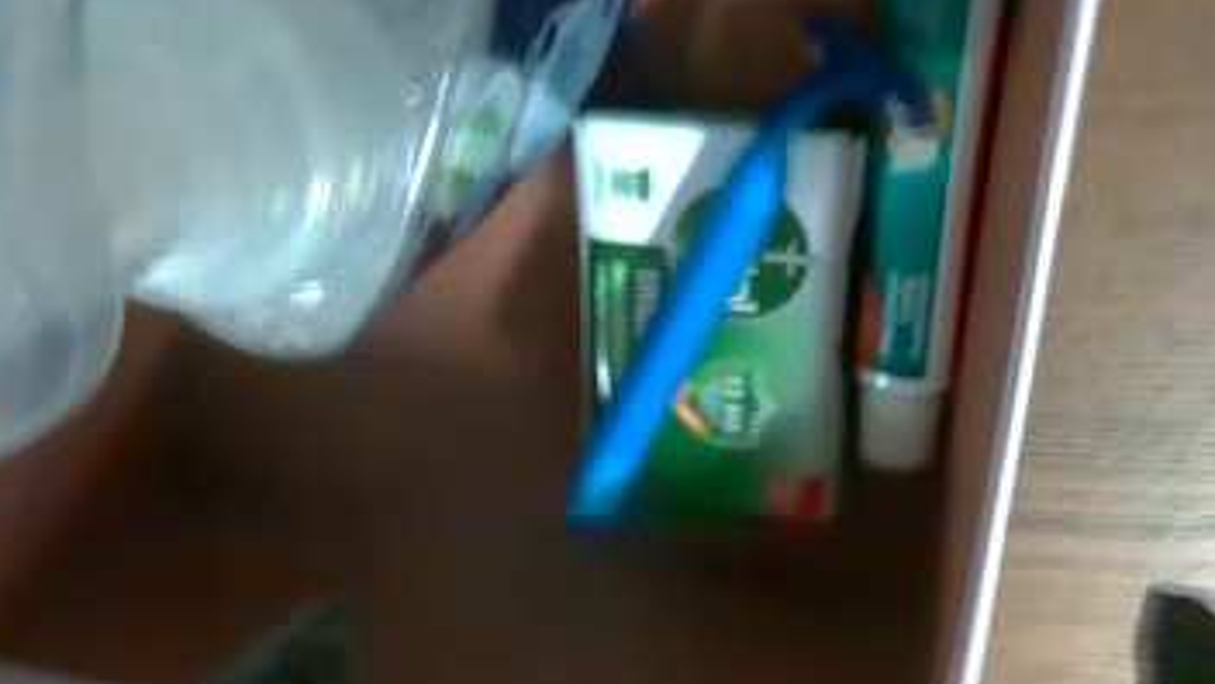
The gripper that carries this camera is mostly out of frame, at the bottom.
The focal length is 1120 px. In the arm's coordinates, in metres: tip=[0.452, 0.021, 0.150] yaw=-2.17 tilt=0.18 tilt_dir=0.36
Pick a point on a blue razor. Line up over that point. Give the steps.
Blue razor: pixel (736, 226)
Where the gripper would land: (823, 215)
Error right in the picture: about -0.016 m
Error up in the picture: about -0.001 m
Picture right, in the arm's axes = (cos(yaw), sin(yaw)) = (cos(-2.17), sin(-2.17)) = (-0.564, -0.826)
Picture up, in the arm's axes = (-sin(yaw), cos(yaw)) = (0.826, -0.564)
Move = error right * picture right + error up * picture up = -0.016 * (-0.564, -0.826) + (-0.001) * (0.826, -0.564) = (0.008, 0.014) m
Goal = tip + move = (0.452, 0.021) + (0.008, 0.014) = (0.460, 0.035) m
Distance to move = sqrt(0.008^2 + 0.014^2) = 0.016 m
Lined up before moving (within 0.02 m)? 0.016 < 0.02, so yes
